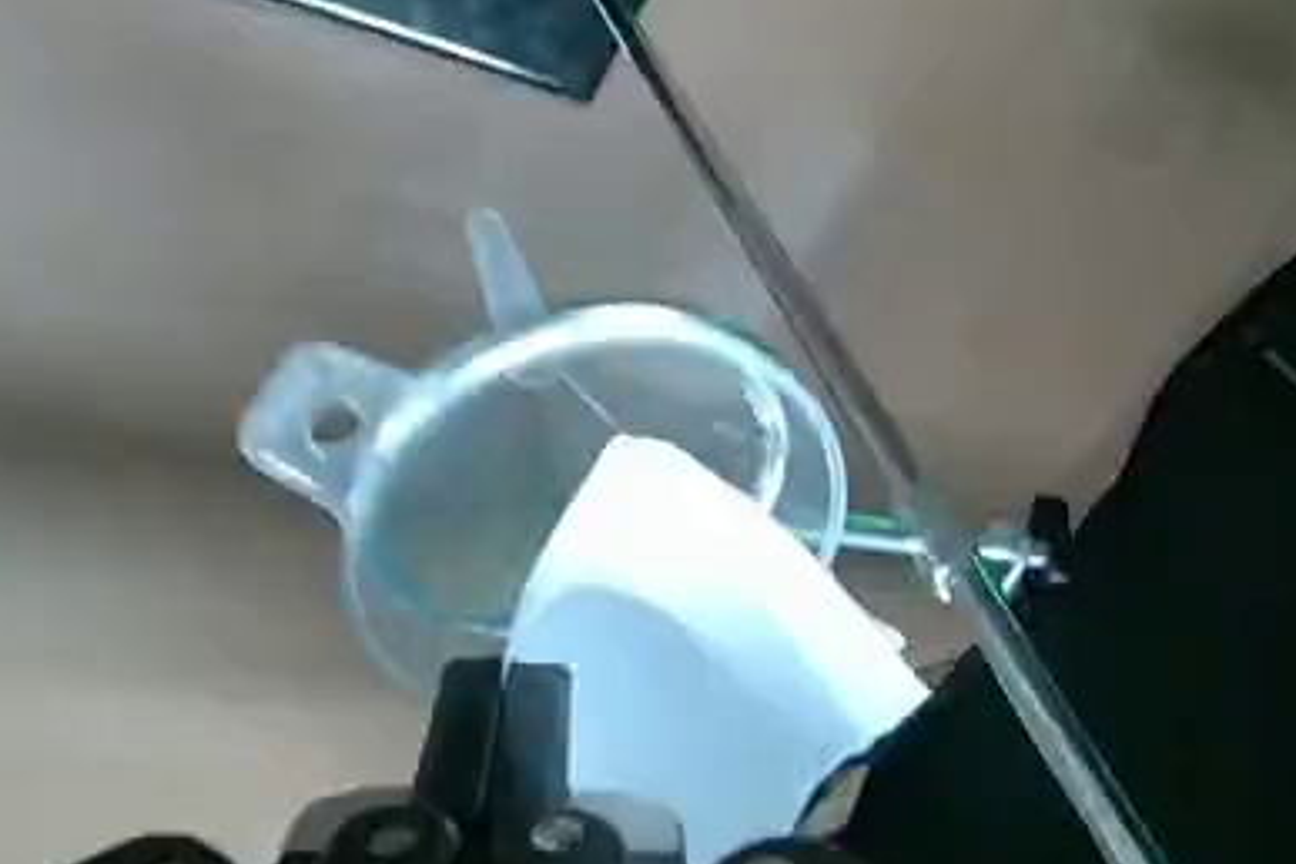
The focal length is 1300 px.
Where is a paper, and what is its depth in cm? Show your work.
Pixel: (731, 678)
Opposite edges: (554, 533), (812, 792)
Apparent size = sqrt((812 - 554)**2 + (792 - 533)**2) = 366 px
Actual size ~ 5.0 cm
Distance = focal length * actual size / apparent size = 1300 * 5.0 / 366 = 17.8 cm
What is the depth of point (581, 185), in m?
0.596
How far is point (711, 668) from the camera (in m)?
0.175
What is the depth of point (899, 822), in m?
0.959
